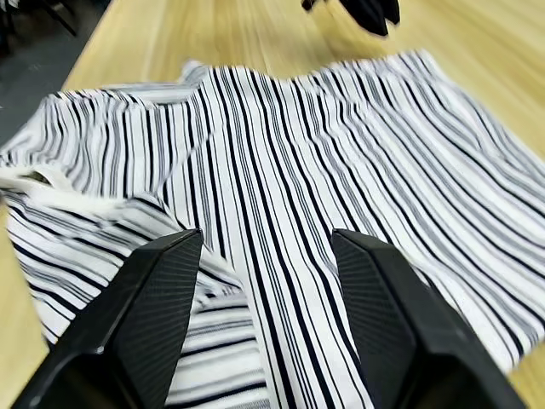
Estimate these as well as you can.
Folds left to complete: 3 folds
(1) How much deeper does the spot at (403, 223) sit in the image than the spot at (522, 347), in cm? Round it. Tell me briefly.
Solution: The spot at (403, 223) is farther by 5cm.
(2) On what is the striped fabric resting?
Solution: The striped fabric is resting on a light wood-toned surface.
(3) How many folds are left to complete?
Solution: There are 3 folds left to complete.
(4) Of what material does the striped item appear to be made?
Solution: The striped item appears to be made of woven or knitted fabric.
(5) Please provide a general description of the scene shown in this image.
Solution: A white garment or cloth with black and grey stripes lies loosely spread over a light wood-toned surface, with one side folded and rumpled. Two black, ridged gripper fingers extend into view from the bottom edge. A dark object is partly visible at the top, and a dark grey area appears in the upper left corner.
